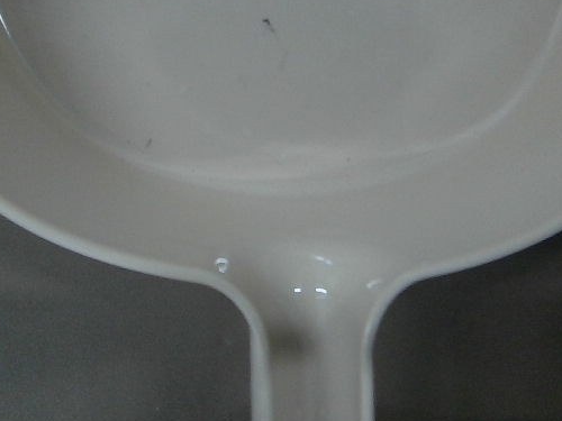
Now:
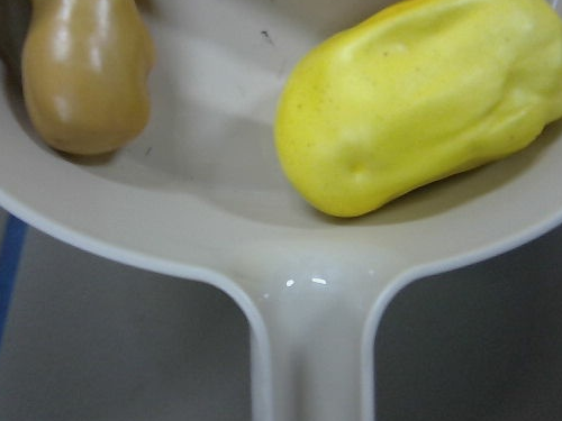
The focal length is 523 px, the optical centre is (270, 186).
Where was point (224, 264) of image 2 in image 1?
moved
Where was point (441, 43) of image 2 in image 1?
out of view
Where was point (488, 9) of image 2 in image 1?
out of view
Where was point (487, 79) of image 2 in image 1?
out of view
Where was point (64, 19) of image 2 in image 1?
out of view
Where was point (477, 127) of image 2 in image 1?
out of view
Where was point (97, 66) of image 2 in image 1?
out of view
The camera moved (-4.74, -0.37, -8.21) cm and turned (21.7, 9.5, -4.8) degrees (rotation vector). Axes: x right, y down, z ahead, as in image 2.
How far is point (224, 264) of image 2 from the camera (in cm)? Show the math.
In image 1: it moved, so can't triangulate
Depth by eye ≈ 13.9 cm
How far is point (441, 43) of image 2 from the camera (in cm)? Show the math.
In image 1: out of view, so can't triangulate
Depth by eye ≈ 14.8 cm
